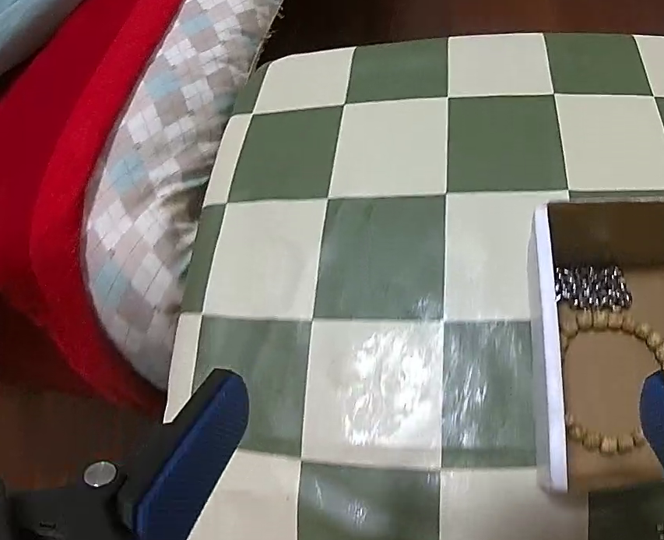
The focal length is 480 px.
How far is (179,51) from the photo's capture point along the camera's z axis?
400 millimetres

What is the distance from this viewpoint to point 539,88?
28.8 centimetres

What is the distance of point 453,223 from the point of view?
270 millimetres

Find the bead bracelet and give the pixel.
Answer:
(609, 382)

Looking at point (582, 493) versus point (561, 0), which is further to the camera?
point (561, 0)

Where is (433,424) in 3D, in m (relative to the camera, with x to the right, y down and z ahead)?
(0.049, 0.079, 0.232)

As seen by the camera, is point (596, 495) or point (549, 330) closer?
point (549, 330)

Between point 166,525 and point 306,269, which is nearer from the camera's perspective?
point 166,525

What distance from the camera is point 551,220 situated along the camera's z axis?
0.19 m

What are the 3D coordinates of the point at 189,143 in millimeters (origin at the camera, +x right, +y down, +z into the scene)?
(-124, -102, 382)

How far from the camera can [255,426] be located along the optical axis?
260 mm

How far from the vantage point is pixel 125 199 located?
339 millimetres

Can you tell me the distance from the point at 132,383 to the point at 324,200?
254 millimetres

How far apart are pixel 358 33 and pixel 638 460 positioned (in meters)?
1.03

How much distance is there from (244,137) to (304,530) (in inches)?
10.50

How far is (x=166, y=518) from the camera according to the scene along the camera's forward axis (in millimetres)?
76

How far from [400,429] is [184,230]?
8.60 inches

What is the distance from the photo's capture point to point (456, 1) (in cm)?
96.0
